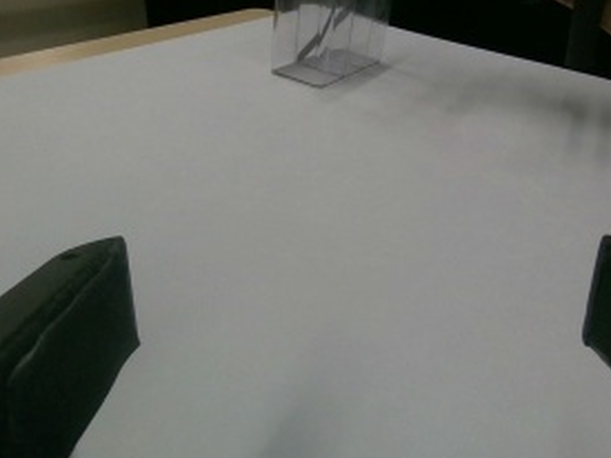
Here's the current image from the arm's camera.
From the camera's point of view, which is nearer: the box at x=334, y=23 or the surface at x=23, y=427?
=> the surface at x=23, y=427
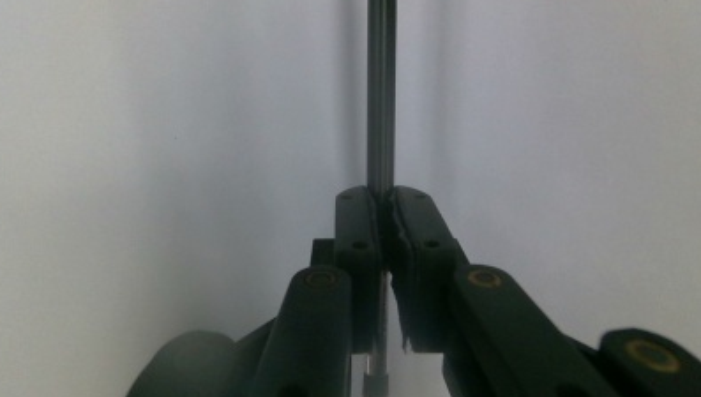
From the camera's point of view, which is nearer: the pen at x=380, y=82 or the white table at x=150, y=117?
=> the pen
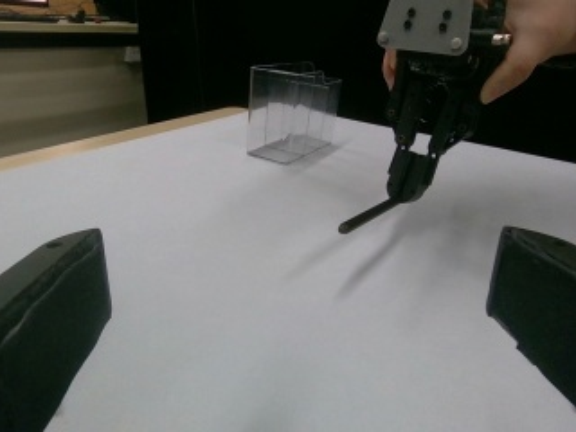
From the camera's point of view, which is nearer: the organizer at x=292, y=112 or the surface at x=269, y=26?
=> the organizer at x=292, y=112
